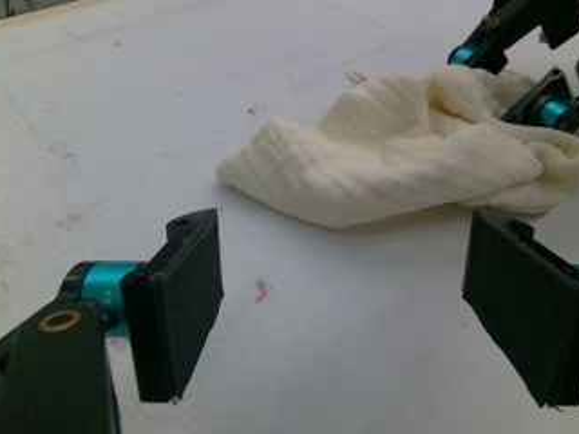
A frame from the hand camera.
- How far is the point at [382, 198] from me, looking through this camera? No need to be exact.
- 18 centimeters.
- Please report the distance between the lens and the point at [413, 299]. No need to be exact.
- Roughly 17 centimeters.
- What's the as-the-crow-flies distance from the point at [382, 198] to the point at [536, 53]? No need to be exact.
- It comes to 25 centimeters.
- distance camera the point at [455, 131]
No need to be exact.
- Around 19 centimeters.
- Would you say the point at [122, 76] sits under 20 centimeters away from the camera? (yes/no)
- No.
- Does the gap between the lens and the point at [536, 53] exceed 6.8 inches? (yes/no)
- Yes.
